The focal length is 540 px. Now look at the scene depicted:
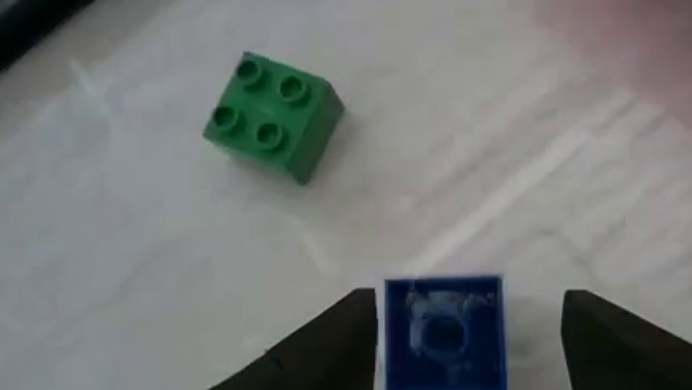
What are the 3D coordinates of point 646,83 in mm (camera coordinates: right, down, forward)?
(97, -36, 164)

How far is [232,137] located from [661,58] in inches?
5.51

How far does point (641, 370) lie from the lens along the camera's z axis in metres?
0.07

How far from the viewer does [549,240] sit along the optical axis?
160 mm

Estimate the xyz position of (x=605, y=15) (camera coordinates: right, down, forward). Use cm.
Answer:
(8.7, -6.0, 17.3)

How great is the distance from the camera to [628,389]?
0.235 feet

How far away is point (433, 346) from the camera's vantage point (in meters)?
0.13

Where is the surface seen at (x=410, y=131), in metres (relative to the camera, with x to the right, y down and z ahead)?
(0.022, -0.021, 0.180)

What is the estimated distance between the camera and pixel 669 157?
0.16 metres

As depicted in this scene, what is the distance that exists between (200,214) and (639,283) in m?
0.14

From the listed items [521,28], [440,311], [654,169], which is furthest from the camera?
[521,28]

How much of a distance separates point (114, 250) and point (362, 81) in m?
0.10

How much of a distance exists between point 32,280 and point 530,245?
17.4 centimetres

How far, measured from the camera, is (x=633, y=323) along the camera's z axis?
0.08 meters

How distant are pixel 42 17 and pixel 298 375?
21.1cm

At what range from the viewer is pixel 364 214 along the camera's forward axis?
177 mm

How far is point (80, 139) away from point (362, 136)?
10.7 cm

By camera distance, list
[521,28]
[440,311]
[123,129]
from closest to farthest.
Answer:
[440,311] → [521,28] → [123,129]

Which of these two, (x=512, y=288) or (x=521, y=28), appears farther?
(x=521, y=28)

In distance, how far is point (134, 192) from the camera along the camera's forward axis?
0.656ft

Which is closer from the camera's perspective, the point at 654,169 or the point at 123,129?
the point at 654,169

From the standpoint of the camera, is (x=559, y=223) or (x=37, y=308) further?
(x=37, y=308)

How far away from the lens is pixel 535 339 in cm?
15.3
